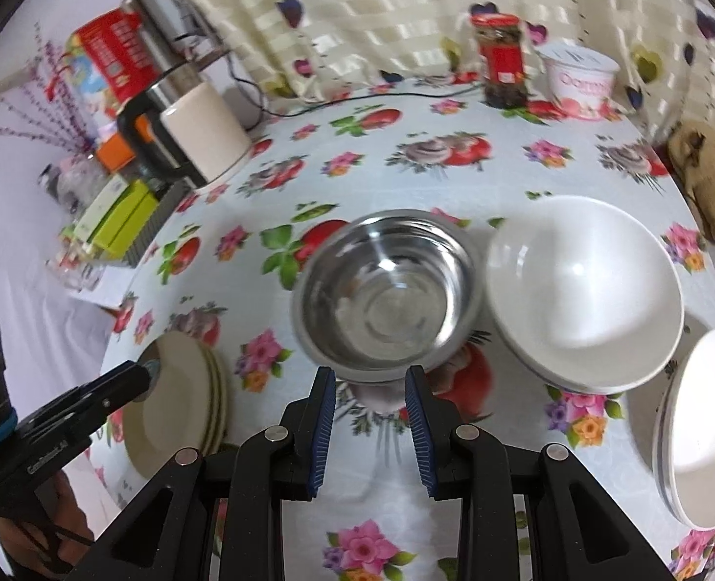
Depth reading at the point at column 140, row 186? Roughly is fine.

46 centimeters

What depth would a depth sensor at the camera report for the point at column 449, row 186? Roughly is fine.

27 centimeters

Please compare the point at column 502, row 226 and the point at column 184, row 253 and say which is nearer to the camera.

The point at column 502, row 226

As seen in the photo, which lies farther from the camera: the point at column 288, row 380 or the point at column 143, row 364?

The point at column 143, row 364

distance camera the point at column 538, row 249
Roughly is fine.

14 centimeters

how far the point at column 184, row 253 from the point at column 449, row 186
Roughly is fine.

37 centimeters

